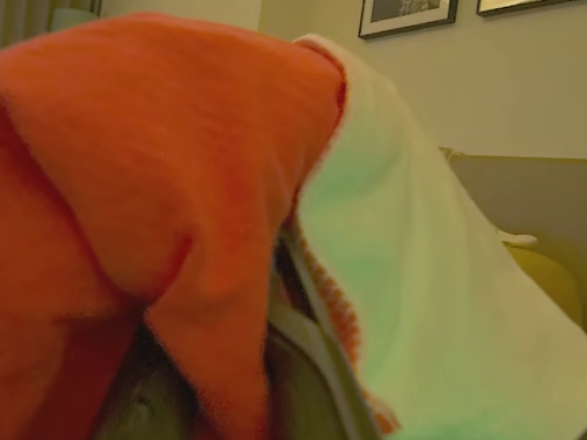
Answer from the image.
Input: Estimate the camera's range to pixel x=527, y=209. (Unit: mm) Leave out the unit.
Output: 1339
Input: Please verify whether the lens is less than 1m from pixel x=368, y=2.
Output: no
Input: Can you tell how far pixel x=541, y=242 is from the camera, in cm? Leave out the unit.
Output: 130.8
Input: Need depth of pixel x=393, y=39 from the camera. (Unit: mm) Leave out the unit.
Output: 2143
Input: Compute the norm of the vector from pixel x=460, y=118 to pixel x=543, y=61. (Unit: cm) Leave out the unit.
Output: 29.7
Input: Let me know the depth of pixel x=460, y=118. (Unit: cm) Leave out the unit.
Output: 190.1
